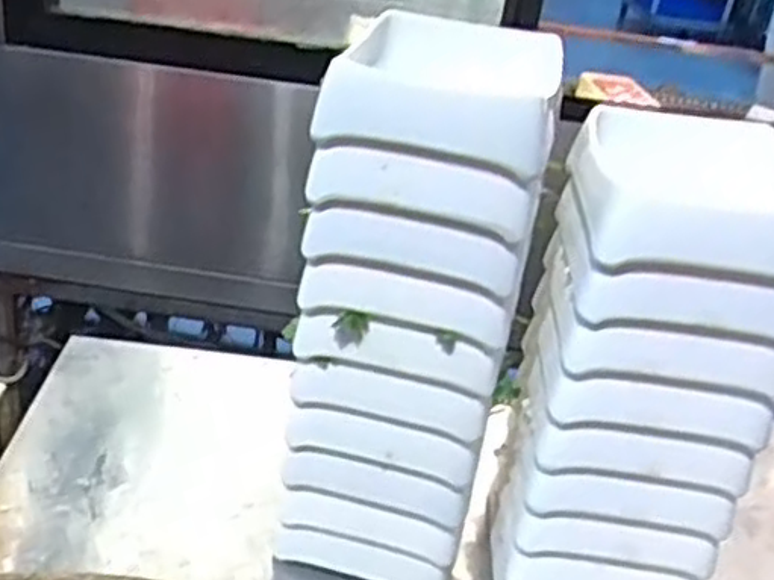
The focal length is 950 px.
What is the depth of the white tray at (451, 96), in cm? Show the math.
Opposite edges: (325, 72), (557, 116)
Actual size ≈ 13.7 cm
Size in pixels = √((557 − 325)² + (116 − 72)²) = 236 px
Depth = focal length × actual size ÷ size in pixels = 950 × 13.7 ÷ 236 = 55.1 cm
